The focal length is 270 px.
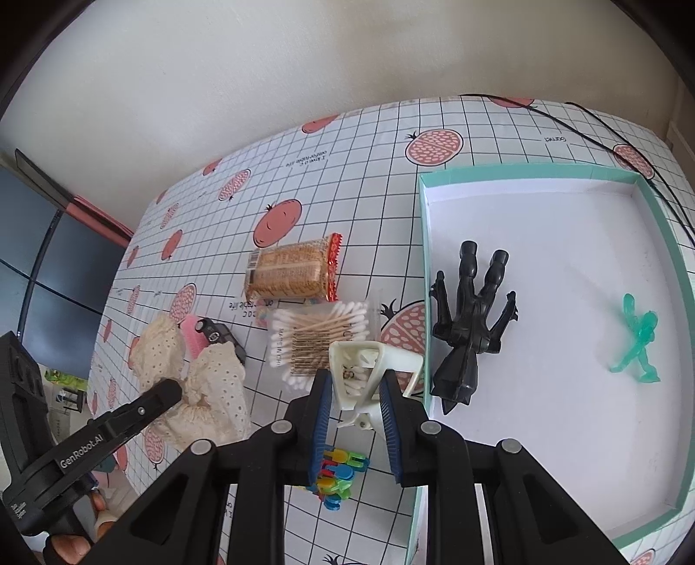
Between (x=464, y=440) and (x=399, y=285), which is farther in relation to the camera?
(x=399, y=285)

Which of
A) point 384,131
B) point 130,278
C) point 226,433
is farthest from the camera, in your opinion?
point 130,278

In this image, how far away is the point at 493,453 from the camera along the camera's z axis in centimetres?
6.4

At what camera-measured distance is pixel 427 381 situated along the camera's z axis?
14.7cm

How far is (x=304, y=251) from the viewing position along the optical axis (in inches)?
8.09

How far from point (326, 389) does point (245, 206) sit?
328 mm

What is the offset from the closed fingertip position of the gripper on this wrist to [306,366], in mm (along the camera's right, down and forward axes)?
(-32, 3, 45)

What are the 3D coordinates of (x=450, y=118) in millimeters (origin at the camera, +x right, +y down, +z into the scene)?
(119, -229, 251)

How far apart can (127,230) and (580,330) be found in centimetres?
190.9

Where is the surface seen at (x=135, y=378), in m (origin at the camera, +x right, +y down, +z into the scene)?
(-0.374, 0.124, 0.338)

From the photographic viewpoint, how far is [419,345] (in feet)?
0.602

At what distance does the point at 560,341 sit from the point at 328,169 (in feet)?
0.978

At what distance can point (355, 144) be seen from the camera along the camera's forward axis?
294 millimetres

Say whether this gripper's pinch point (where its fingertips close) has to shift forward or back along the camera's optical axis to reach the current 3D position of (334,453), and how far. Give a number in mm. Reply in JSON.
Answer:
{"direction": "forward", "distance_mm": 26}

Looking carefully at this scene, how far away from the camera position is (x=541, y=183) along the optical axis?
16.9 cm

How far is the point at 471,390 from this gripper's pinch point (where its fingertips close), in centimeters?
6.7

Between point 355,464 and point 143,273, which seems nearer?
point 355,464

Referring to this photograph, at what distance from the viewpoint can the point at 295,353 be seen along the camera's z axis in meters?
0.178

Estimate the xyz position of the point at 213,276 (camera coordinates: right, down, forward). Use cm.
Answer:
(-18.1, -4.0, 31.4)

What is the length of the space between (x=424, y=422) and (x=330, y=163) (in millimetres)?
310

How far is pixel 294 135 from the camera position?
0.365m

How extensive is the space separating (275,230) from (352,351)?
0.211m

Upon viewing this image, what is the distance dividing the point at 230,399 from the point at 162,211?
2.116ft

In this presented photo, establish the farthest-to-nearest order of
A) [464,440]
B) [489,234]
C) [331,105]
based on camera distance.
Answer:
1. [331,105]
2. [489,234]
3. [464,440]

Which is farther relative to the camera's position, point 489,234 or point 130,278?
point 130,278

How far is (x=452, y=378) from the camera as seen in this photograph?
0.140 meters

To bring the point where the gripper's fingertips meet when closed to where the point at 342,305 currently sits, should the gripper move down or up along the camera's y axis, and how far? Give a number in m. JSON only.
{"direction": "up", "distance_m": 0.037}
